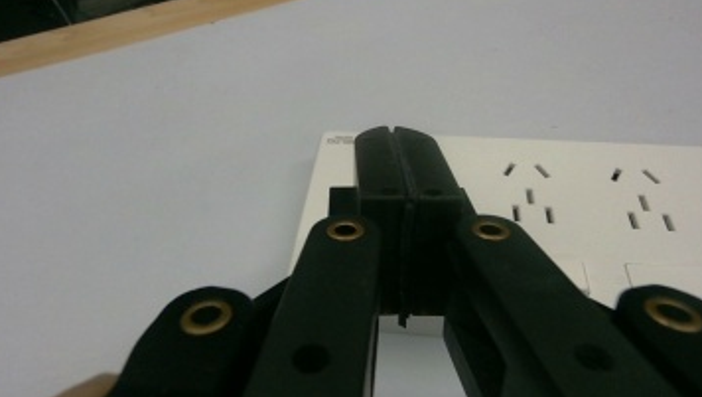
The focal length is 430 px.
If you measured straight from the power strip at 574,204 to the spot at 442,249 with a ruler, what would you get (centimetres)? 11.8 centimetres
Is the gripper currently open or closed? It is closed.
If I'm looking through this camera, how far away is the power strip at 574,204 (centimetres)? 17.6 centimetres
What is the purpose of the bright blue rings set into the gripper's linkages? The rings are brass-coloured, not blue.
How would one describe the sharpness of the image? Somewhat soft and slightly grainy.
